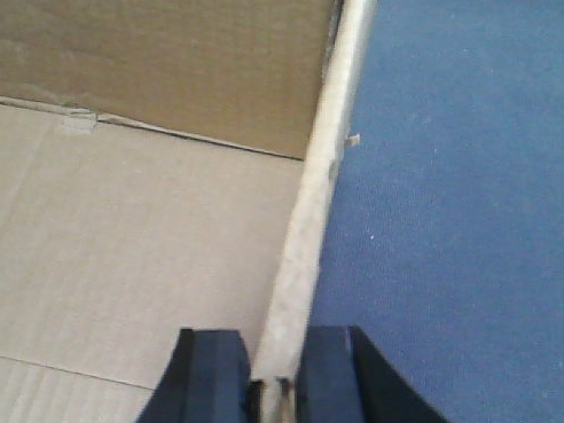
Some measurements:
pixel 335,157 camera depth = 5.0 in.
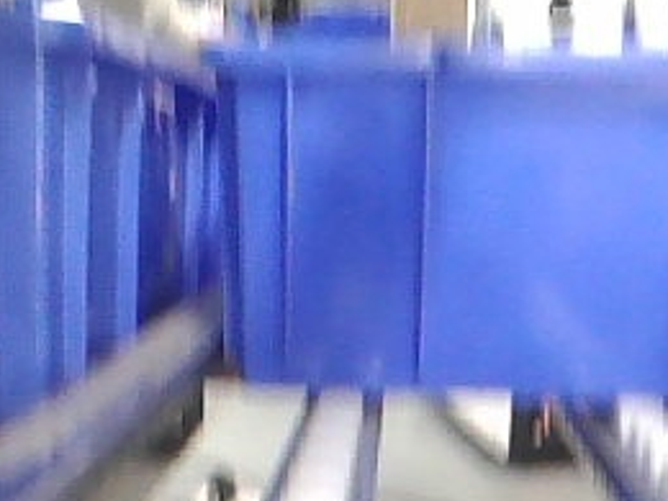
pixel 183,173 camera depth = 34.0 in.
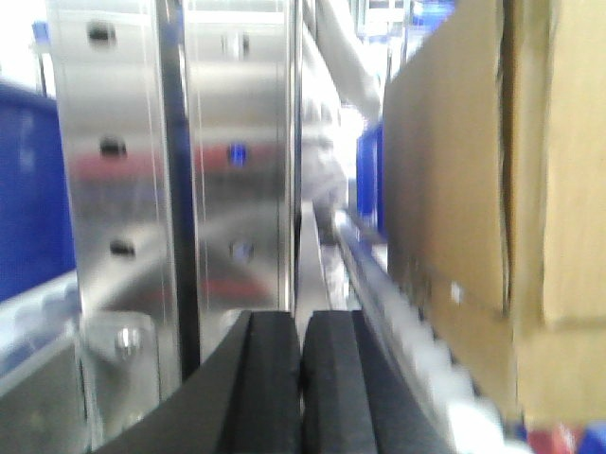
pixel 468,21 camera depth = 9.8 in.
